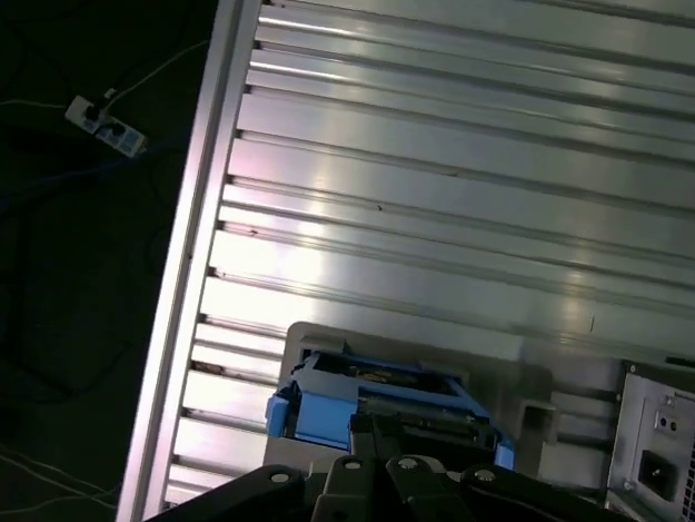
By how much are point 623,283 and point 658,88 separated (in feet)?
0.542

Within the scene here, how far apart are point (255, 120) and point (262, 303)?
15.5 cm

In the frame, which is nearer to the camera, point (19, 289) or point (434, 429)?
point (434, 429)

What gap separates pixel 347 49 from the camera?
376 mm

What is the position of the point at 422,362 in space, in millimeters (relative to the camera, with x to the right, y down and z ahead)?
(59, 80, 349)

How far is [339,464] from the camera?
0.360 ft

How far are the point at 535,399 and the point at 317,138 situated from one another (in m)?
0.278

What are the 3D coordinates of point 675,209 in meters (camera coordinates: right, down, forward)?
(0.270, -0.042, 0.361)

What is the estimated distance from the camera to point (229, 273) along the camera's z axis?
0.374 meters

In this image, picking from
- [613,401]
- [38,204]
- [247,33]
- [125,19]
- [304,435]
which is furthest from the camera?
[125,19]

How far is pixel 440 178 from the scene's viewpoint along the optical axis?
1.207 feet

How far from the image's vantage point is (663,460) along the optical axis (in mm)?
308

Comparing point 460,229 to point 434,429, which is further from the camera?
point 460,229

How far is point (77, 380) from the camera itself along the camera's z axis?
1.183 m

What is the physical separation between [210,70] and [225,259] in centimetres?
16.2

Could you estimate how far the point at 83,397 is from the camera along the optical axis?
118.0 cm

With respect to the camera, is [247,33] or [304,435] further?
[247,33]

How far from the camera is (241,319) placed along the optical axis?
0.368 metres

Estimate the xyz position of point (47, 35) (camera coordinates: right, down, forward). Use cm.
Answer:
(-85.7, -64.4, 124.5)

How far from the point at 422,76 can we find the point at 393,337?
22.1 cm

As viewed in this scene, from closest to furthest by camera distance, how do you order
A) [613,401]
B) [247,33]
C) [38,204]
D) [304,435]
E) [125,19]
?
[304,435]
[613,401]
[247,33]
[38,204]
[125,19]

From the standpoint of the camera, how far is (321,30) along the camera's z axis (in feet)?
1.243

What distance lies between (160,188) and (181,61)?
0.363 meters
